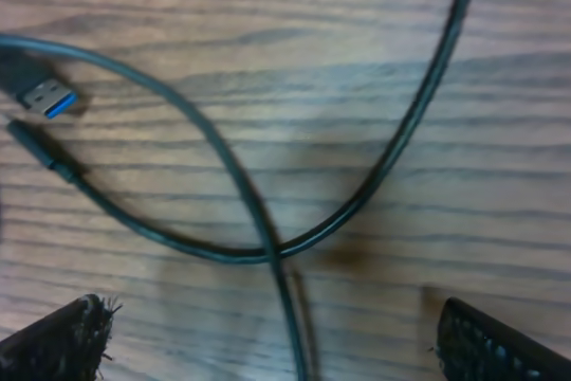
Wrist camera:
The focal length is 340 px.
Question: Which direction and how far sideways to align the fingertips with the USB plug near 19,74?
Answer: left: 10.2 centimetres

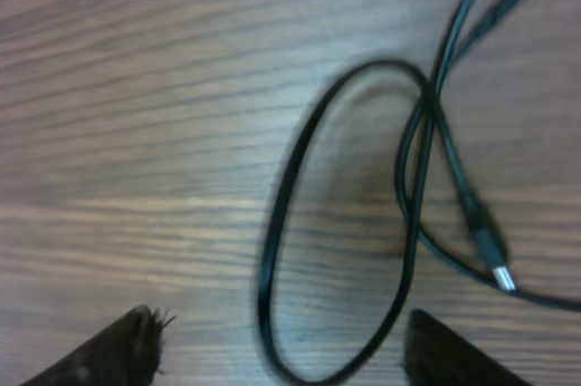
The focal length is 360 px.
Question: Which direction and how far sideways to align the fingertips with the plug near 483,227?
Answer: right: 9.3 centimetres

